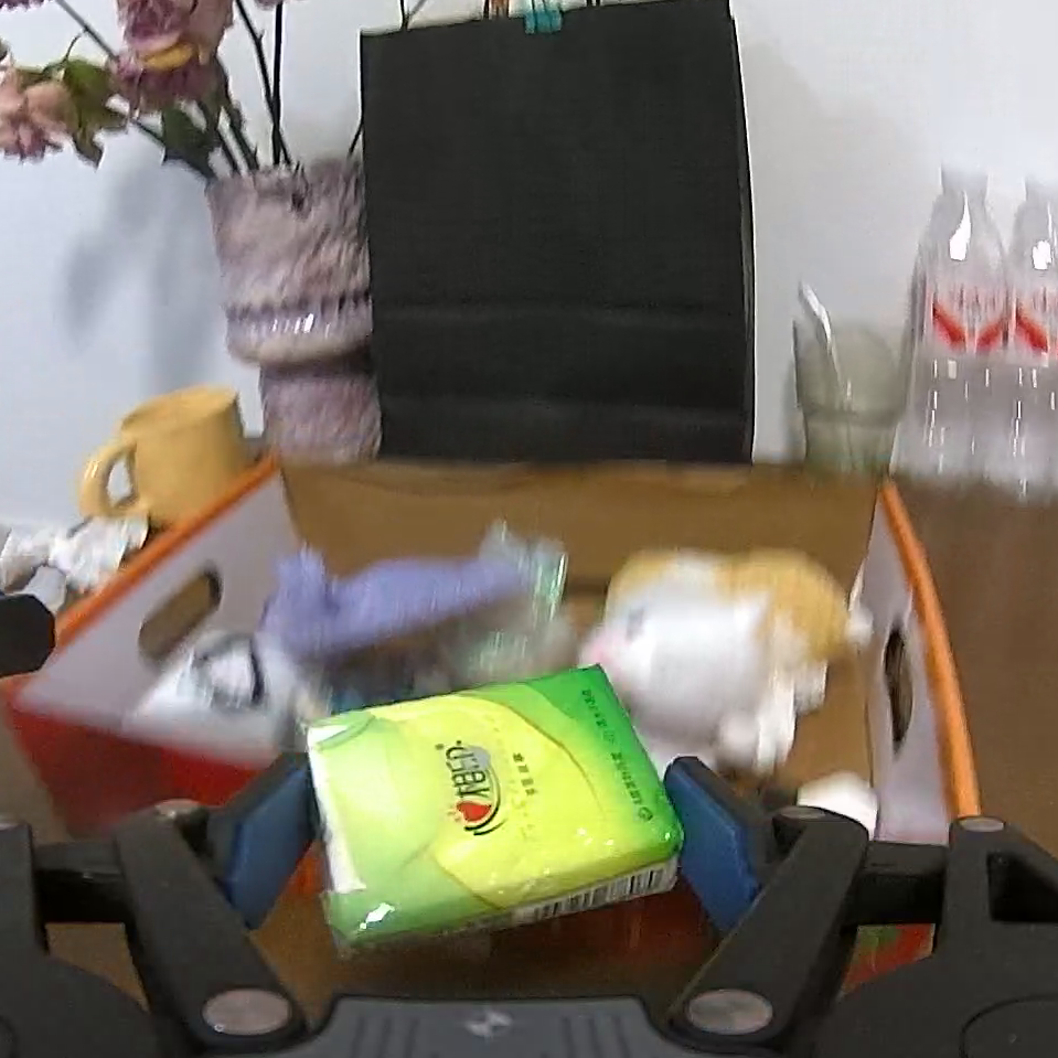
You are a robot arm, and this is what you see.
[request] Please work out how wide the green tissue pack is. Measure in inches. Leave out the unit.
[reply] 2.2
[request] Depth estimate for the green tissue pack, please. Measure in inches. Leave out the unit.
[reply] 5.1
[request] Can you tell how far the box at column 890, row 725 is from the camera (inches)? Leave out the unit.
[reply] 11.2
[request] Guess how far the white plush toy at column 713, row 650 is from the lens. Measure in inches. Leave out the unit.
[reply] 10.1
